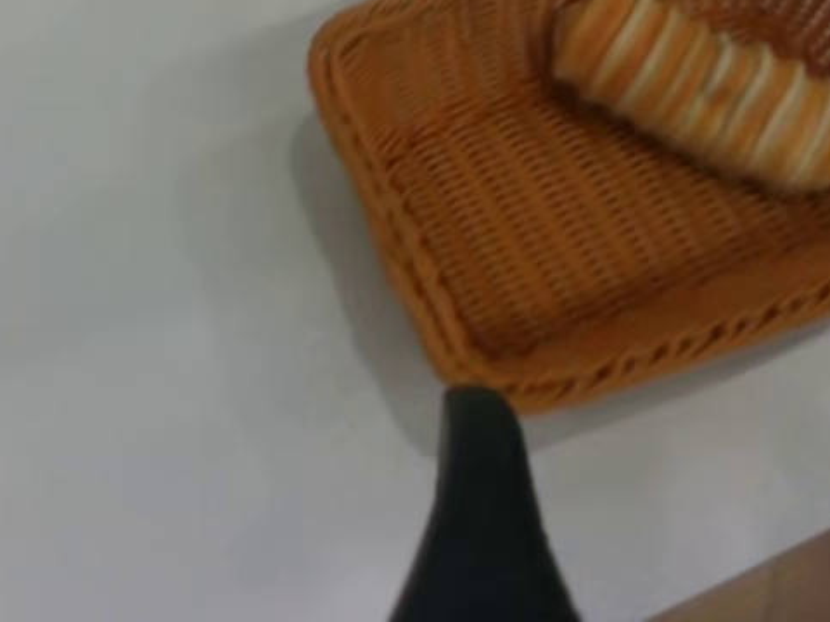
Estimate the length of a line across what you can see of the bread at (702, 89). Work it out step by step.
Physical size ≈ 5.6 cm
Endpoints: (674, 146), (729, 36)
Apparent size = √((729 - 674)² + (146 - 36)²) = 123 px
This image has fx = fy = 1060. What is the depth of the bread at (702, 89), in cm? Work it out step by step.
Distance from the camera = focal length · physical size / apparent size = 1060 · 5.6 / 123 = 48.3 cm
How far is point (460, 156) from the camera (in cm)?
53.0
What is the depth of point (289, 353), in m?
0.500
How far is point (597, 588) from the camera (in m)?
0.462
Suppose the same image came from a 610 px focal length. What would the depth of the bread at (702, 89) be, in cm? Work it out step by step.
Distance from the camera = focal length · physical size / apparent size = 610 · 5.6 / 123 = 27.8 cm
